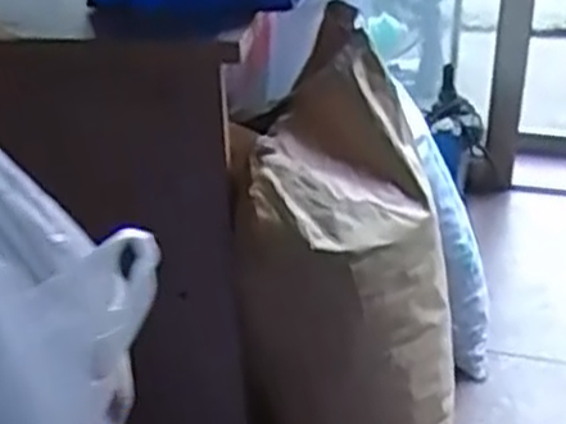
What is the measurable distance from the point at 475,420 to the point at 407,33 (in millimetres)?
1374

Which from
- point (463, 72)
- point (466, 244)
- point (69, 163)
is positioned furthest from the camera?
point (463, 72)

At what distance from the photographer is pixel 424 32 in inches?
104.26

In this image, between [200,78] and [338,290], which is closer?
[200,78]

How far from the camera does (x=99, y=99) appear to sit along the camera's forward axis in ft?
3.478

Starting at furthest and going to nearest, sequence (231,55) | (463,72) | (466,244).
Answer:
(463,72)
(466,244)
(231,55)

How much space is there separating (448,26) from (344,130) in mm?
1340

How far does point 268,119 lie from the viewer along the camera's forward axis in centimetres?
120.1

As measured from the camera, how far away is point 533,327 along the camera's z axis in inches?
72.25

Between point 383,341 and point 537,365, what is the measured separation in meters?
0.564

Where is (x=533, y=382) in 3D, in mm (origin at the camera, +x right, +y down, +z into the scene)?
(434, 299, 1607)

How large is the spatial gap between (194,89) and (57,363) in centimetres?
54.3

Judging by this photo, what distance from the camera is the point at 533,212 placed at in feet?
6.905

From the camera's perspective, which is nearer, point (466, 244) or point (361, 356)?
point (361, 356)

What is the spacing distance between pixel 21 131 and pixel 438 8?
64.08 inches

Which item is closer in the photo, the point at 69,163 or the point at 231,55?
the point at 231,55

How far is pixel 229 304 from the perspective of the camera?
1198mm

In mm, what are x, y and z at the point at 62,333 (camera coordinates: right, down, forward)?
(-130, 72, 523)

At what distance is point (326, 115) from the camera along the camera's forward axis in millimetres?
1222

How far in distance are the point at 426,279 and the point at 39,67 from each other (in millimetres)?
573

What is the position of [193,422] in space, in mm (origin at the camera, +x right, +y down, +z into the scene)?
(-130, 303, 1287)

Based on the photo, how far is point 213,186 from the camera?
1.114 metres

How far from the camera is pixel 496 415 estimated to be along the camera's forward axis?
60.57 inches
